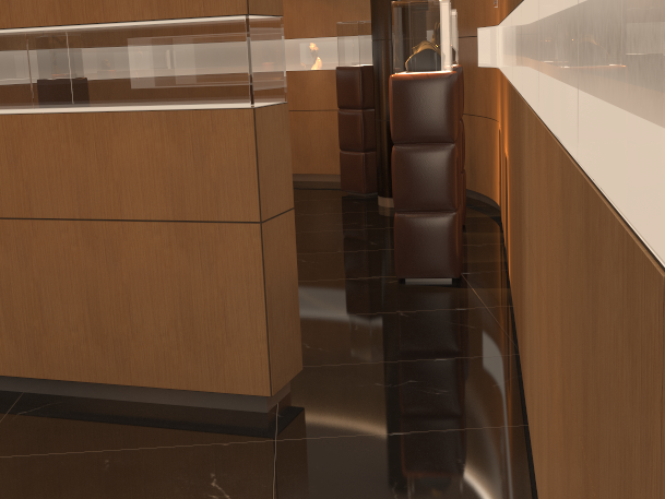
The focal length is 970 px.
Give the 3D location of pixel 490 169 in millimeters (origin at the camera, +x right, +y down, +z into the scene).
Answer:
(1635, -823, 9966)

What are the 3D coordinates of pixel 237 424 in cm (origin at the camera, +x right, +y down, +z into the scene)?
(-44, 81, 451)

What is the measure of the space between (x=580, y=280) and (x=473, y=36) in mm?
8790

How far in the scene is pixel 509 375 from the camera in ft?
16.4

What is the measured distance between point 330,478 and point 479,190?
22.6 feet

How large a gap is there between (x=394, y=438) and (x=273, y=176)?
1.31m

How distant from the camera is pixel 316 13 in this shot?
12.2 meters

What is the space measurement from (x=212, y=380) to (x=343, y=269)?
3.06 metres

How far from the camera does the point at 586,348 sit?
1.71 meters

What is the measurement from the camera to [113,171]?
15.0ft

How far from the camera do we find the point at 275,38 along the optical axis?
449 centimetres

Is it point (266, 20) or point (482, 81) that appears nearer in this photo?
point (266, 20)

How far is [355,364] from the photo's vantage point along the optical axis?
5.29 meters

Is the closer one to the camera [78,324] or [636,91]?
[636,91]

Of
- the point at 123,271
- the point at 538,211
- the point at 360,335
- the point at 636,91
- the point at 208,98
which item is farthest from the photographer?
the point at 360,335

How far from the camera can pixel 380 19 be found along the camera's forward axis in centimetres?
1004

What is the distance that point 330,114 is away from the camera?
12.4 meters

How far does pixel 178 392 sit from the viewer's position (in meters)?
4.78

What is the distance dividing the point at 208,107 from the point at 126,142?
0.46 meters

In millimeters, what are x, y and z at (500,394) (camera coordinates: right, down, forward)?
(821, 709, 4729)

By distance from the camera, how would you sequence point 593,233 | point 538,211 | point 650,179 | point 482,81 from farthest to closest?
point 482,81 → point 538,211 → point 593,233 → point 650,179

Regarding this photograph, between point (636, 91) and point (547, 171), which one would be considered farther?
point (547, 171)

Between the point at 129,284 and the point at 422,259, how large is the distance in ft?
9.19
